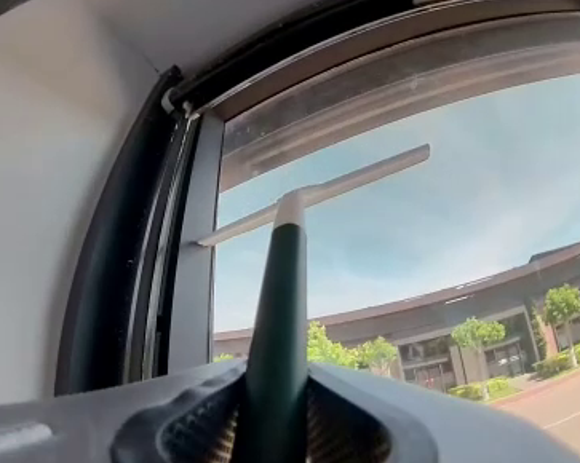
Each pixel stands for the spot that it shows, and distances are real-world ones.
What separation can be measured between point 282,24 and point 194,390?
43.1 centimetres

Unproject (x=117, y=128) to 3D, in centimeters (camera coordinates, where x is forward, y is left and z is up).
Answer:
(29.5, 24.6, 15.4)

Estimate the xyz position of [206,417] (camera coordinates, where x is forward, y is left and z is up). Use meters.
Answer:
(0.068, 0.028, -0.065)

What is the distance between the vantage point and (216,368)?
92 millimetres

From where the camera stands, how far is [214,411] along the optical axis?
0.238ft

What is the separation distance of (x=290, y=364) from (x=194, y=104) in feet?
1.348

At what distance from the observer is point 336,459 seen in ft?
0.223

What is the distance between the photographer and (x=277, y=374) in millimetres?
90

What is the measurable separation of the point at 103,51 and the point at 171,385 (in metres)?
0.480

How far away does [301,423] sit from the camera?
0.077 metres

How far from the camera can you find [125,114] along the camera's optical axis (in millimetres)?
313

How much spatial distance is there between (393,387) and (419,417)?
0.065 feet

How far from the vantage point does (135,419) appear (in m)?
0.051

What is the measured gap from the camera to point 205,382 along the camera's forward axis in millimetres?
80

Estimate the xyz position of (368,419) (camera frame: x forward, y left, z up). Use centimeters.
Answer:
(6.1, -2.5, -5.7)

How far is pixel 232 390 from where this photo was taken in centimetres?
8.3

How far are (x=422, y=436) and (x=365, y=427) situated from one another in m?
0.019
